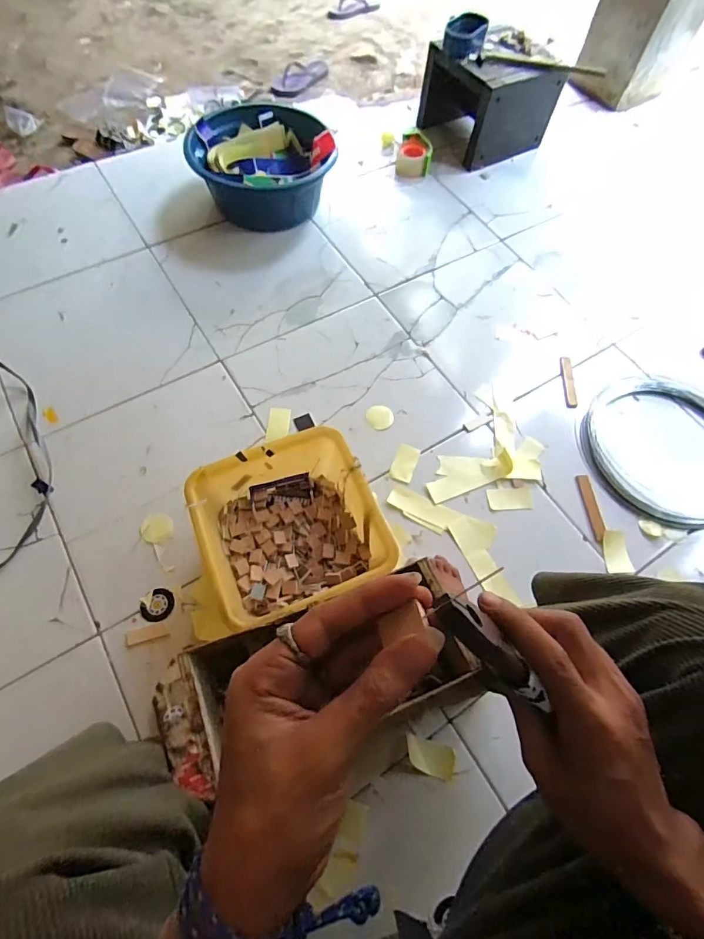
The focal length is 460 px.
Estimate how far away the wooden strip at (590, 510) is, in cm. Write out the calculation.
Edge pixels: (578, 475), (601, 544)
Real span ≈ 14.1 cm
Span in the image = √((601 - 578)² + (544 - 475)²) = 73 px
Depth = focal length × real span / span in the image = 460 × 14.1 / 73 = 88.8 cm
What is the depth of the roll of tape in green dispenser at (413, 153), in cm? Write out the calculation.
Edge pixels: (413, 128), (413, 178)
Real span ≈ 13.7 cm
Span in the image = 178 - 128 = 50 px
Depth = focal length × real span / span in the image = 460 × 13.7 / 50 = 126.0 cm
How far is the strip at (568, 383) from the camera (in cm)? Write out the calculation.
Edge pixels: (564, 357), (572, 409)
Real span ≈ 11.7 cm
Span in the image = √((572 - 564)² + (409 - 357)²) = 53 px
Depth = focal length × real span / span in the image = 460 × 11.7 / 53 = 101.5 cm
